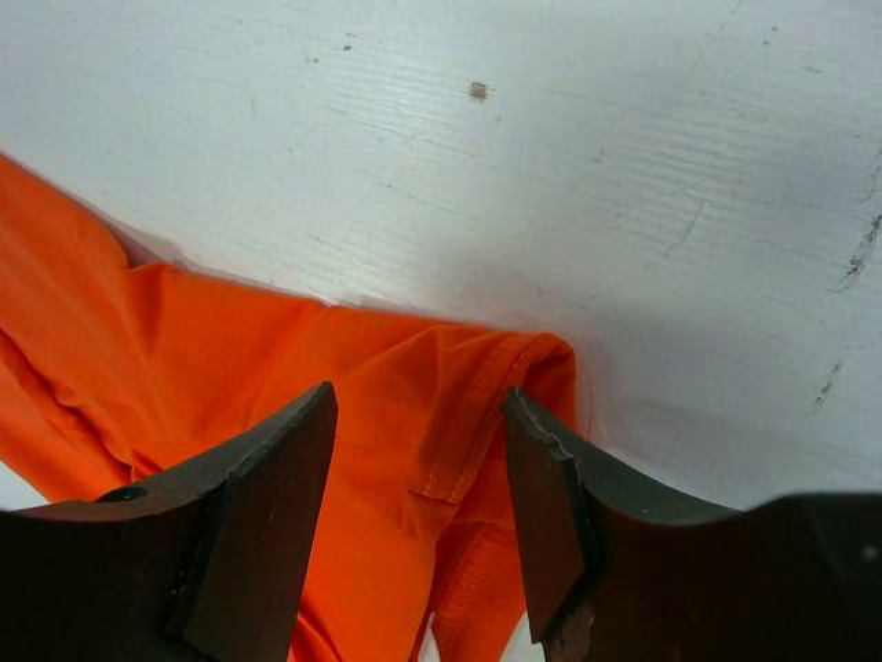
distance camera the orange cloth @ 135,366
10.8 inches
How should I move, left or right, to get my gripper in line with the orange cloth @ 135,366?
left
